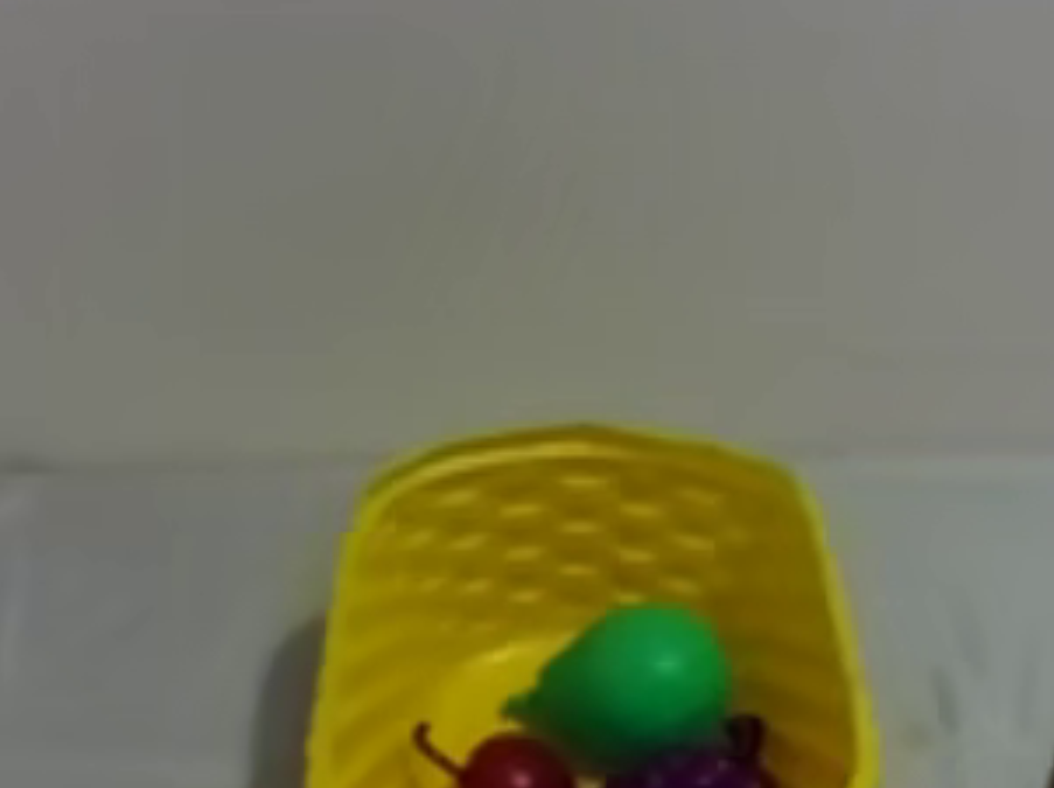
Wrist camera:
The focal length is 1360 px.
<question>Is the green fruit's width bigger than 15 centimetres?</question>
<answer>No.</answer>
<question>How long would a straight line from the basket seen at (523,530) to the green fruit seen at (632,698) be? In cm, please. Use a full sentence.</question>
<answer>The actual distance between the basket seen at (523,530) and the green fruit seen at (632,698) is close to 9.8 centimetres.</answer>
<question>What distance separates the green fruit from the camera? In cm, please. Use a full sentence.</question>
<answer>Along the camera's viewing axis, the green fruit is 53.3 centimetres out.</answer>
